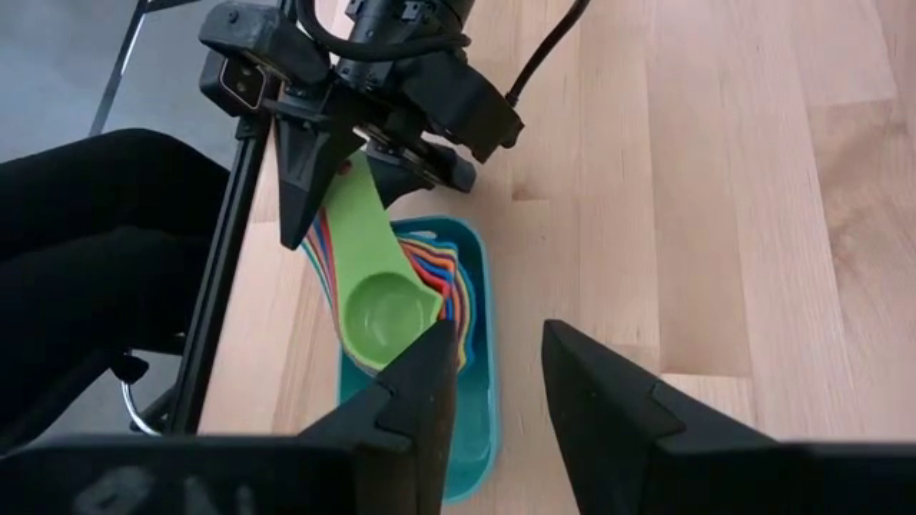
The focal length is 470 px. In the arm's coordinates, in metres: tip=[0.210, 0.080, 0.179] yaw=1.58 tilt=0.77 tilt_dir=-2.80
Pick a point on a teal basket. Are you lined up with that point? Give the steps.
Teal basket: pixel (475, 435)
Going straight down, the gripper lands at: (573, 393)
Error right in the picture ≈ -0.062 m
Error up in the picture ≈ -0.024 m
Picture right, in the arm's axes = (cos(yaw), sin(yaw)) = (cos(1.58), sin(1.58)) = (-0.009, 1.000)
Picture up, in the arm's axes = (-sin(yaw), cos(yaw)) = (-1.000, -0.009)
Move = error right × picture right + error up × picture up = -0.062 × (-0.009, 1.000) + (-0.024) × (-1.000, -0.009) = (0.025, -0.062) m
Target = tip + move = (0.210, 0.080) + (0.025, -0.062) = (0.235, 0.018) m
Length of the move = √(0.025² + (-0.062)²) = 0.067 m
Lined up (within 0.02 m)? 0.067 ≥ 0.02, so no
